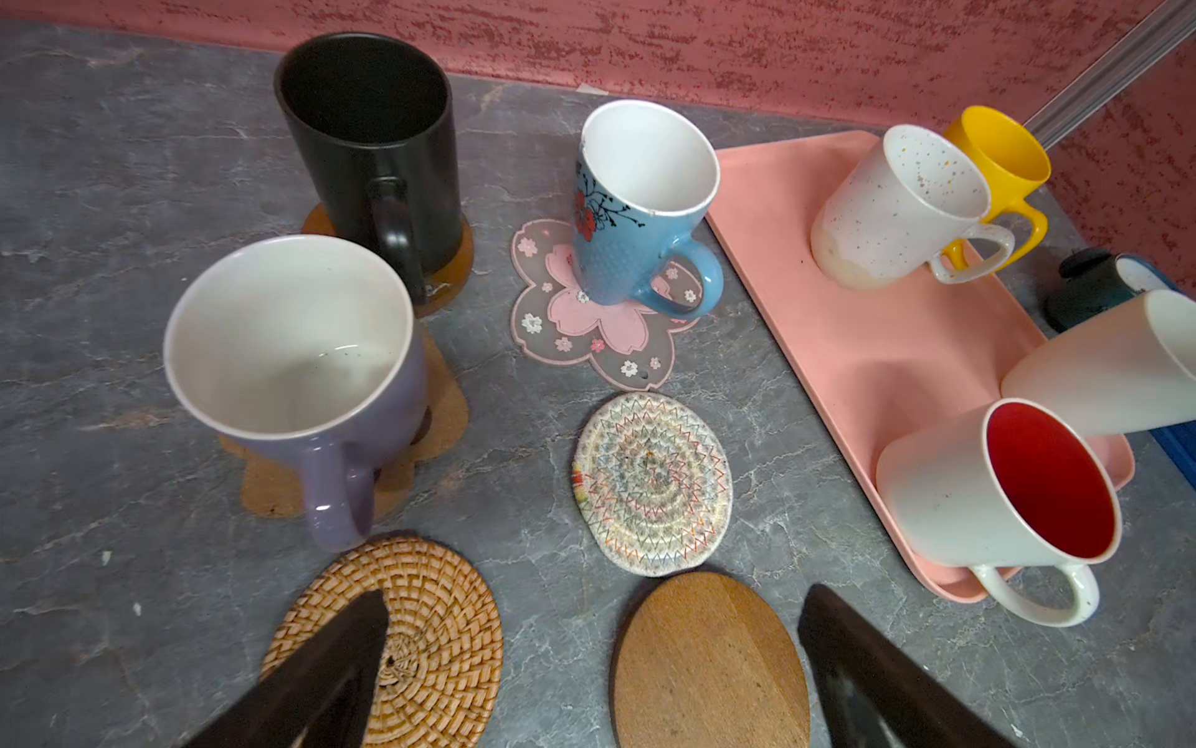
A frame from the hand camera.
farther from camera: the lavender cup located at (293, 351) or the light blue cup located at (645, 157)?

light blue cup

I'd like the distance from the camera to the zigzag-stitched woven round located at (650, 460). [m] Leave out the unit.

0.269

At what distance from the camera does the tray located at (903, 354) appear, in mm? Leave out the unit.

359

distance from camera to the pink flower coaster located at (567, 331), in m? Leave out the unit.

0.299

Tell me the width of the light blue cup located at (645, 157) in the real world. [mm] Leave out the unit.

74

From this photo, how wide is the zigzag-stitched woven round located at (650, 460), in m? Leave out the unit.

0.102

